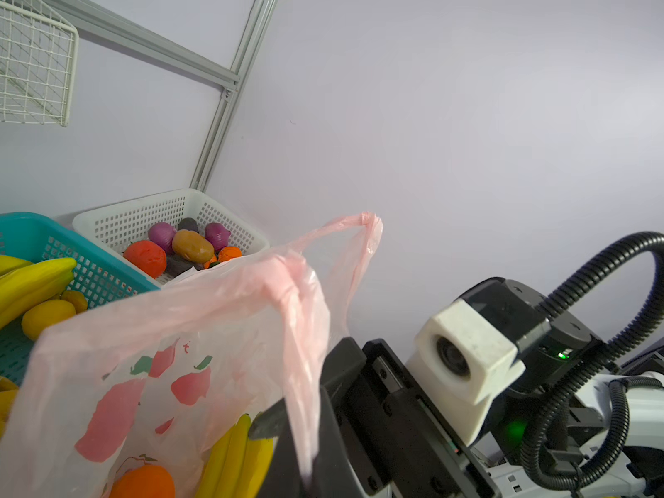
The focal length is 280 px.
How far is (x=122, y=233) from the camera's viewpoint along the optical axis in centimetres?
53.8

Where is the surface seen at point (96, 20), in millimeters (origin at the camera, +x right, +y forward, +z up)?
(-309, 341, 281)

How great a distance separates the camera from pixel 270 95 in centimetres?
64.4

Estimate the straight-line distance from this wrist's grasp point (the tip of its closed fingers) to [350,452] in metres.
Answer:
0.124

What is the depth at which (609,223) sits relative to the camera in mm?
547

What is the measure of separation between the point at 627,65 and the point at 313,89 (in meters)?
0.537

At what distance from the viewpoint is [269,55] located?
2.038ft

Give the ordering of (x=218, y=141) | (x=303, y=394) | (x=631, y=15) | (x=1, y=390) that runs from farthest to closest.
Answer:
(x=218, y=141), (x=631, y=15), (x=1, y=390), (x=303, y=394)

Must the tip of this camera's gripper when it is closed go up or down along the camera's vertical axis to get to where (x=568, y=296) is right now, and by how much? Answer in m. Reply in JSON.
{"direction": "up", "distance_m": 0.030}

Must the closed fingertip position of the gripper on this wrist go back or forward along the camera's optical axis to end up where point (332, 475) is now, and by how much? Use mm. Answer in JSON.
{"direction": "back", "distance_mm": 33}

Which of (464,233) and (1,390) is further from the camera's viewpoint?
(464,233)

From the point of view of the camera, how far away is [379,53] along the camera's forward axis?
22.30 inches

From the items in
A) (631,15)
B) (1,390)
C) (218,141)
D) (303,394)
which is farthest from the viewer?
(218,141)

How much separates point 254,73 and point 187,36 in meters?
0.176

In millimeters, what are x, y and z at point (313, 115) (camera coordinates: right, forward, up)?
(-45, 633, 284)

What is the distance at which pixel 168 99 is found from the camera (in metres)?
0.527

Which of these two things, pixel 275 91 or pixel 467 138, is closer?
pixel 467 138

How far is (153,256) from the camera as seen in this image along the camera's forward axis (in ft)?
1.684

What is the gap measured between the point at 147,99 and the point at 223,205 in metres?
0.308

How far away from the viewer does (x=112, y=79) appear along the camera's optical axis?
0.418m

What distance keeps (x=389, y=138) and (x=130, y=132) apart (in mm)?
509

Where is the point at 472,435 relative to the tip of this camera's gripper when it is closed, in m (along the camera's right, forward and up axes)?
(0.082, 0.062, -0.043)

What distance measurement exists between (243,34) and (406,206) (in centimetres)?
50.5

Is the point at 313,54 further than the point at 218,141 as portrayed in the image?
No

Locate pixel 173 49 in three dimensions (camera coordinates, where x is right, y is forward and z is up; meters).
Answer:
(-0.270, 0.453, 0.317)

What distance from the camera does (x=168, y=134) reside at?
1.884ft

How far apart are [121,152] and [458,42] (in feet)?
2.162
